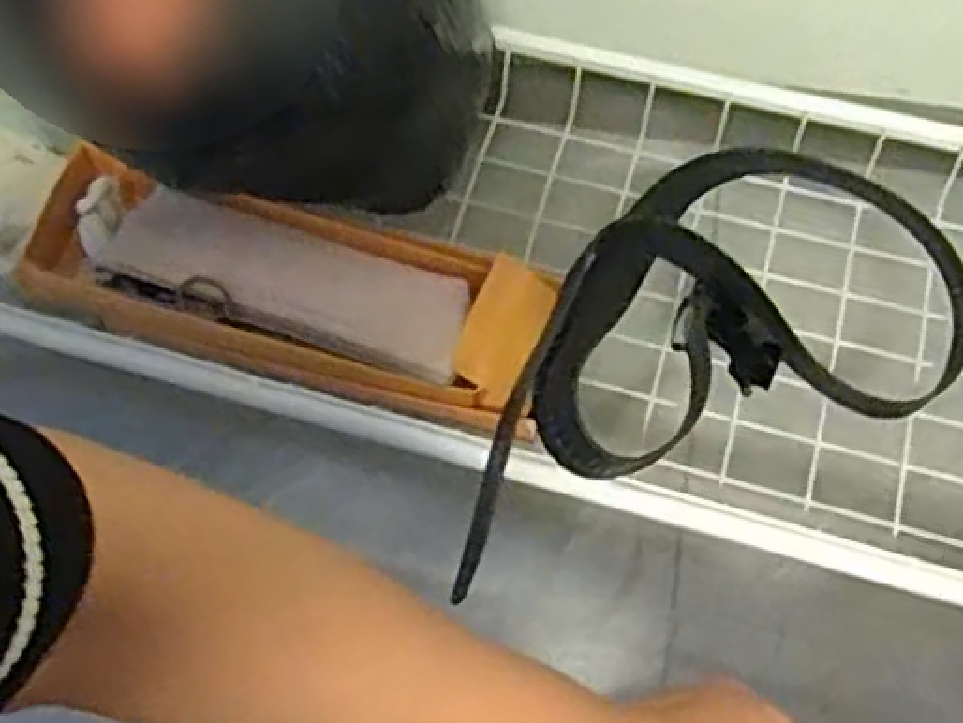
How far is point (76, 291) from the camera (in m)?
0.612
